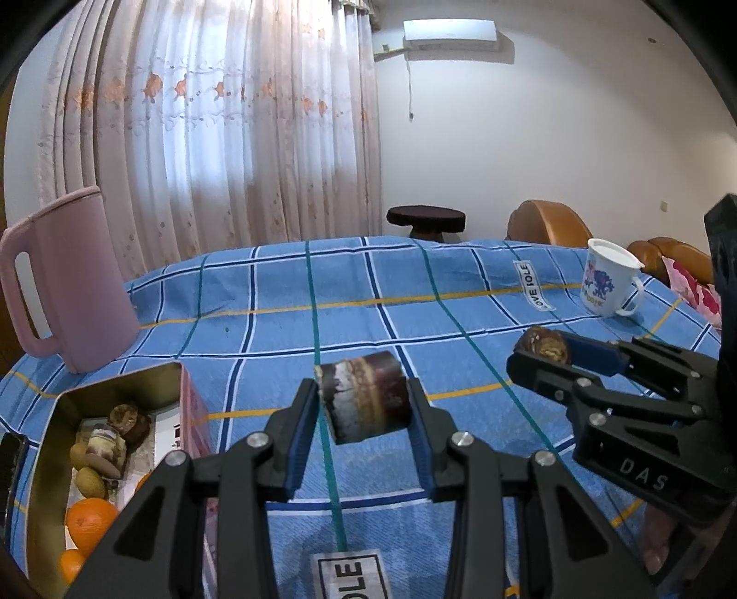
(1) What depth does the camera see the spot at pixel 493,105 at, in centimeters? Answer in JSON.
Solution: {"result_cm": 168.0}
(2) Point to a blue checked tablecloth, then give the depth in centimeters. Answer in JSON.
Solution: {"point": [277, 332], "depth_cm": 29.9}
(3) How far does the spot at pixel 473,190 lie from the point of view of this shot, in centimeters? Answer in JSON.
Solution: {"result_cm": 212.7}
(4) Compute the depth of the dark stool in camera coordinates. (in centimeters) Answer in JSON.
Solution: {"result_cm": 186.9}
